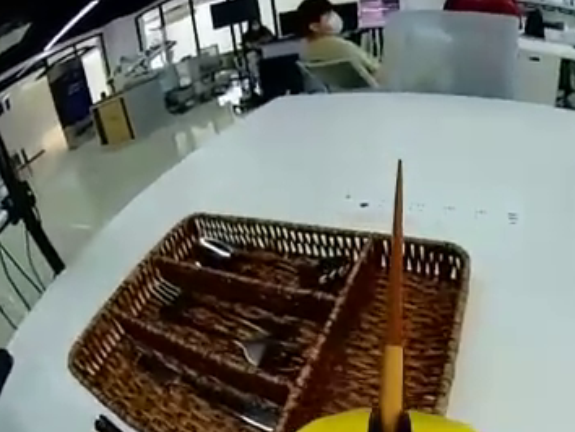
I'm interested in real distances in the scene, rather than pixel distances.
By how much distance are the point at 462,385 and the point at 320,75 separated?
1963 mm

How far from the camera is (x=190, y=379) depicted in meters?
0.292

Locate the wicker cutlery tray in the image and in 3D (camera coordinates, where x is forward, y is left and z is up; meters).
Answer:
(437,306), at (0.284, -0.136, -0.082)

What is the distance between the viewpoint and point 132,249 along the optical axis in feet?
1.735

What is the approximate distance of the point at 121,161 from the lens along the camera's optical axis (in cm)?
412.8

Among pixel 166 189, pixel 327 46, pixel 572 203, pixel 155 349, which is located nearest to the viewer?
pixel 155 349

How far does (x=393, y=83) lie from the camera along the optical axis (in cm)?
107.3

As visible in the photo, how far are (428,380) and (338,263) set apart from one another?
15.2 cm

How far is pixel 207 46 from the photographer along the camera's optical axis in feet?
18.153

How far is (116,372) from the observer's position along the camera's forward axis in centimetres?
31.9

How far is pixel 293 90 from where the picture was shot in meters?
4.507

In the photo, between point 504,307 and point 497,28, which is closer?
point 504,307

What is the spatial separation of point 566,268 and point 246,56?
498.3 centimetres

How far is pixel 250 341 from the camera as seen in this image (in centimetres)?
30.9

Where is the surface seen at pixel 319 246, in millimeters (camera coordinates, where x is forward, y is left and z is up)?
(365, -34, -32)

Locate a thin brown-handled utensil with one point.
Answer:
[395,306]

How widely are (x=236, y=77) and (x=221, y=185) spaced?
5360 mm

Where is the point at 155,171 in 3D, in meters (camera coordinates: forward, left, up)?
(3.414, 1.412, 0.487)

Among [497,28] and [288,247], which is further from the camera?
[497,28]
